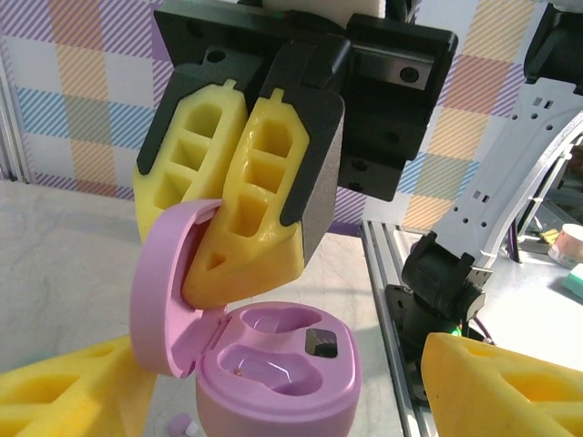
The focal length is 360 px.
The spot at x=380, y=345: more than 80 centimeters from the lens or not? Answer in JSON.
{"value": false}

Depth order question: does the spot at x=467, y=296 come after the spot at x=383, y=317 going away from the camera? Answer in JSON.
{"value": false}

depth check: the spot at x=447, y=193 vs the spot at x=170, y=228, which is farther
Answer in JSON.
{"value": "spot at x=447, y=193"}

